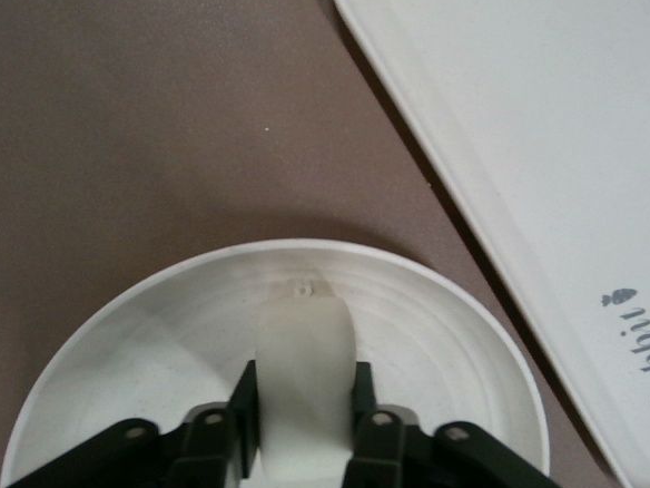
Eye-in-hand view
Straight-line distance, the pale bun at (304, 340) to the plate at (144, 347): 60mm.
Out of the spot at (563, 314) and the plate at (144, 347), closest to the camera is the plate at (144, 347).
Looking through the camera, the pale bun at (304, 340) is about 137mm away.
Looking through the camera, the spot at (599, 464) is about 201mm away.
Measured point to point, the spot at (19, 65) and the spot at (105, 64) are 27mm apart.
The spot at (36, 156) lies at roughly 151mm from the camera.
